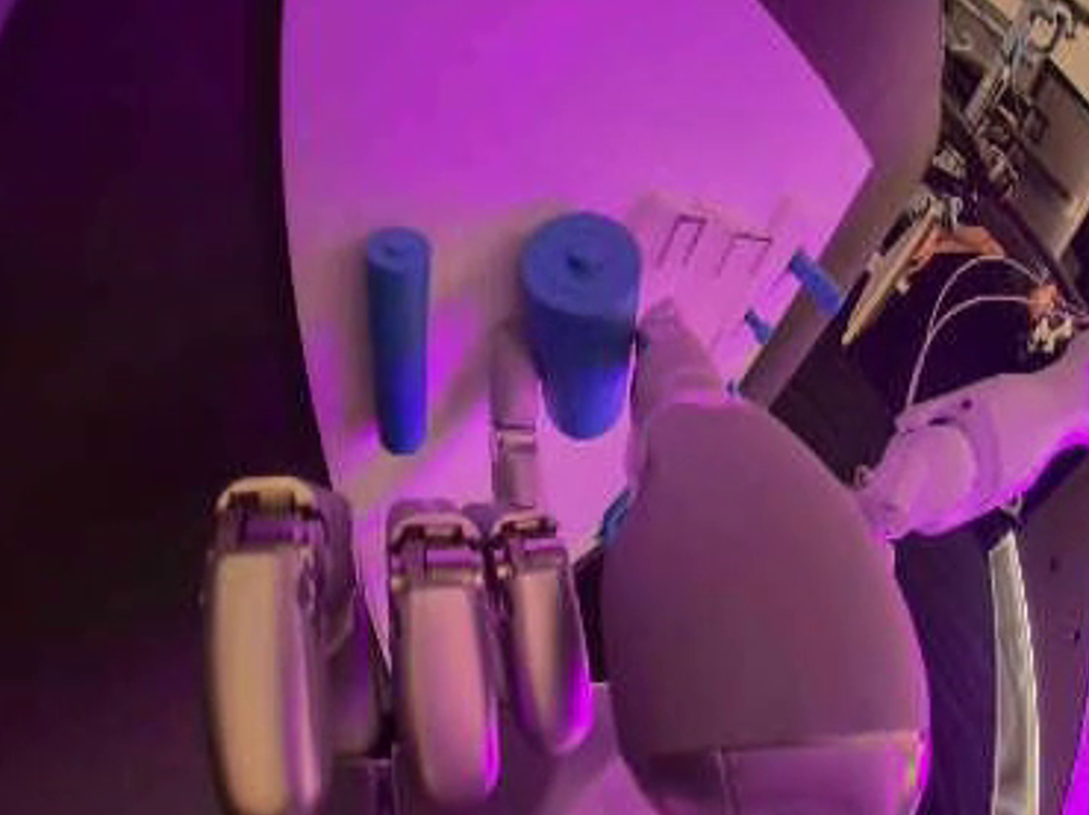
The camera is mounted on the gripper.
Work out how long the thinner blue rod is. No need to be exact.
~5 cm.
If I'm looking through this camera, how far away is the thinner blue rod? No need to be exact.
~8 cm.
